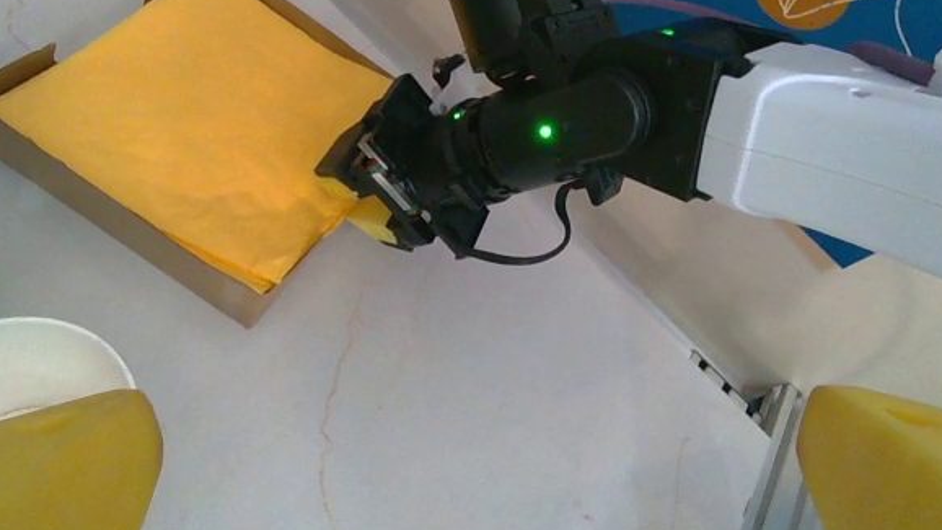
<question>Measured from the camera's view, what's the offset of the yellow paper at (202, 110) from the cardboard tray at (235, 299) in left/right, up/down and forward/back? Answer in centimeters. Roughly is fine.</question>
<answer>4 centimetres to the left, 12 centimetres up, 5 centimetres forward</answer>
<question>Is the yellow paper at (202, 110) under 49 centimetres across?</question>
<answer>yes</answer>
